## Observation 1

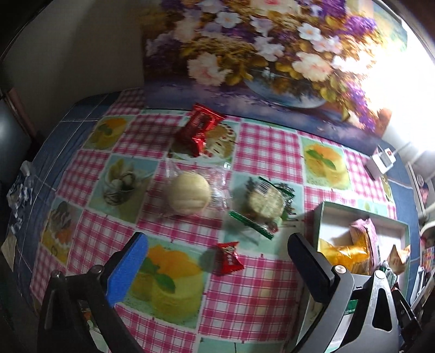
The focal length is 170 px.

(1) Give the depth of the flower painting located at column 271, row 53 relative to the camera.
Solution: Roughly 0.235 m.
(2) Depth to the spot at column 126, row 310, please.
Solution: 0.151 m.
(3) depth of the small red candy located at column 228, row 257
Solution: Looks like 0.187 m.
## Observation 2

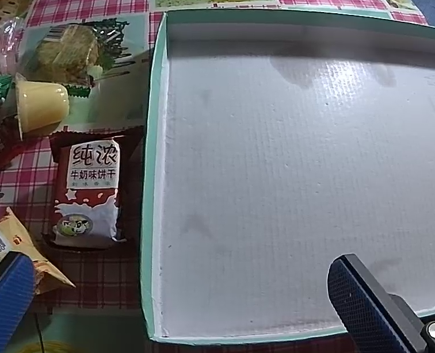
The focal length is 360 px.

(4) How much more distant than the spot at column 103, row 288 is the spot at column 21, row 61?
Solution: 0.069 m, approximately.
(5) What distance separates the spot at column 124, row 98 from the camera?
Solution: Somewhere near 0.254 m.
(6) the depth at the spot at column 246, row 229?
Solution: 0.213 m from the camera.
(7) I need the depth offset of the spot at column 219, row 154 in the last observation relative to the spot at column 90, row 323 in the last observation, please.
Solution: Around 0.048 m deeper.
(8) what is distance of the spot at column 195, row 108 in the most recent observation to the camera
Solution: It's roughly 0.248 m from the lens.
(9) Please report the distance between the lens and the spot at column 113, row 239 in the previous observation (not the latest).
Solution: The spot at column 113, row 239 in the previous observation (not the latest) sits about 0.208 m away.
